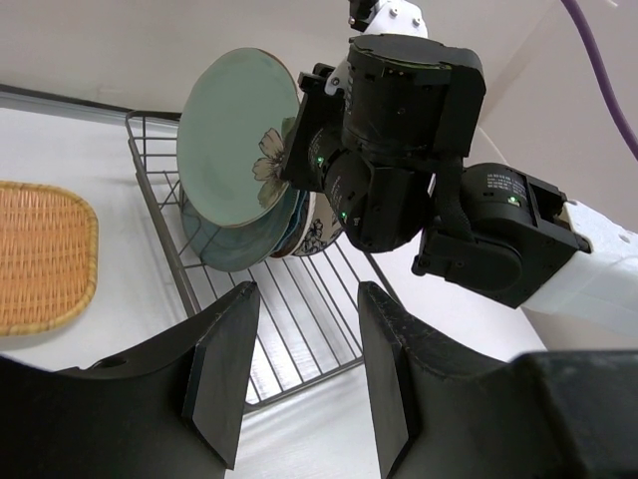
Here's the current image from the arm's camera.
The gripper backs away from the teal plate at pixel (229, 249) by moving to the right.
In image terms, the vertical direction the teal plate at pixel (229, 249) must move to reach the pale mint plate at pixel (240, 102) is up.
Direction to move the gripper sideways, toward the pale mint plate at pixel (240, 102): left.
